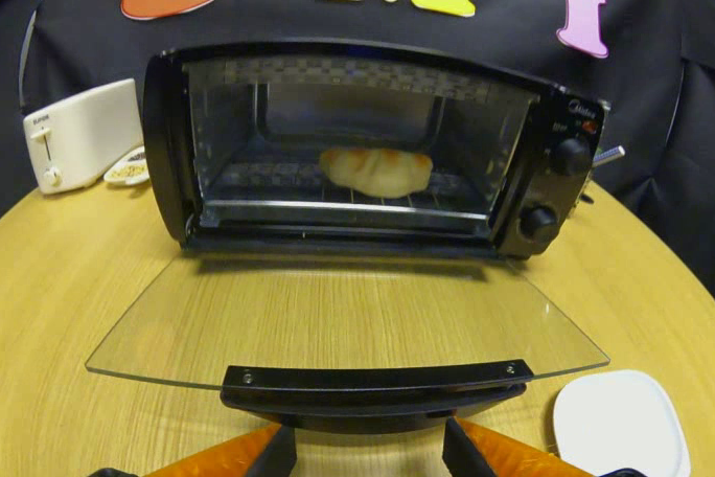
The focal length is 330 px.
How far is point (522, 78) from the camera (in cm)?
15.5
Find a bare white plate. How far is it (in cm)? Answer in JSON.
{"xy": [620, 423], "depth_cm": 15.4}
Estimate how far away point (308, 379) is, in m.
0.119
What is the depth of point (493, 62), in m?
0.500
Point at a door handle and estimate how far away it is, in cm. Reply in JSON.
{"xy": [373, 389], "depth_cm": 11.8}
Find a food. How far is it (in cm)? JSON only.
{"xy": [376, 169], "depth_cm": 23.1}
